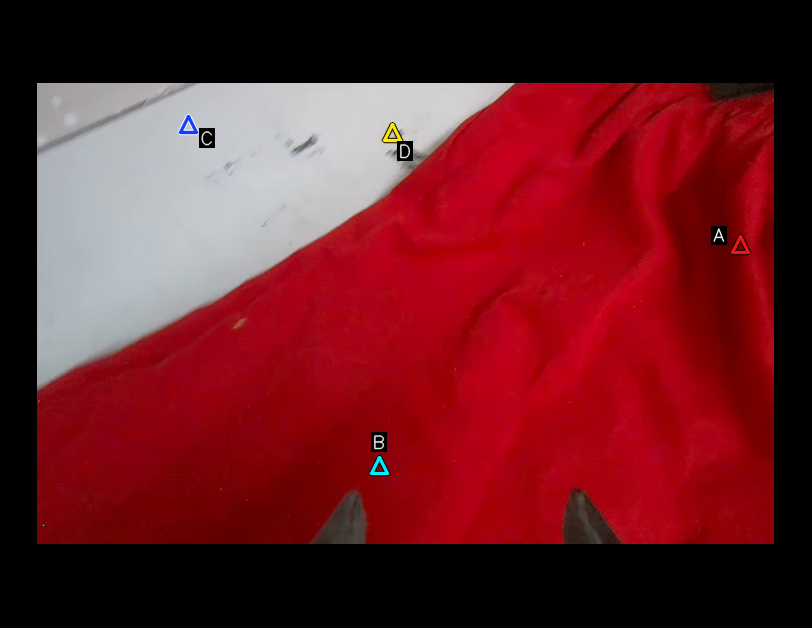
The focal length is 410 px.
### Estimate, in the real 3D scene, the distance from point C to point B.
It's about 332 mm.

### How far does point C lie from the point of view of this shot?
380 mm, roughly.

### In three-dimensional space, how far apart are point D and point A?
Around 279 mm.

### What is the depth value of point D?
361 mm or so.

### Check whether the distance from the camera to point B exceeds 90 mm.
yes

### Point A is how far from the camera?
I'd say 190 mm.

